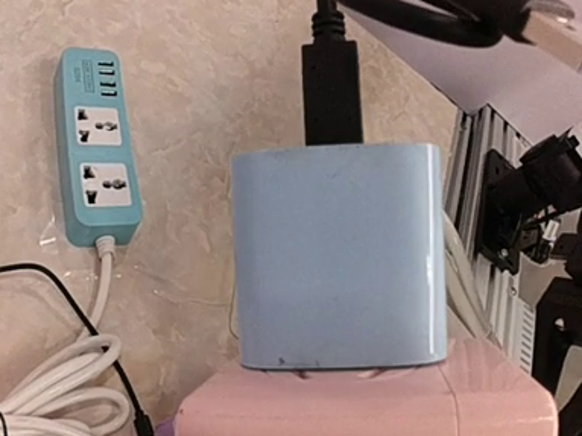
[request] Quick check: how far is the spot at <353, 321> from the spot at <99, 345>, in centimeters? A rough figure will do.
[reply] About 27 centimeters.
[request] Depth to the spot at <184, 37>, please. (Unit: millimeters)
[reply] About 509 millimeters.
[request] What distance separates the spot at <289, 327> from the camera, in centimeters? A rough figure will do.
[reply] About 9 centimeters.
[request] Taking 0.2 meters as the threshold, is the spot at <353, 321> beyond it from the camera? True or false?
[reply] False.
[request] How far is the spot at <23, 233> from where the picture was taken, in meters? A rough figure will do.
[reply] About 0.34 meters.
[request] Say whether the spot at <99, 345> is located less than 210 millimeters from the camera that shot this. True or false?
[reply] False.
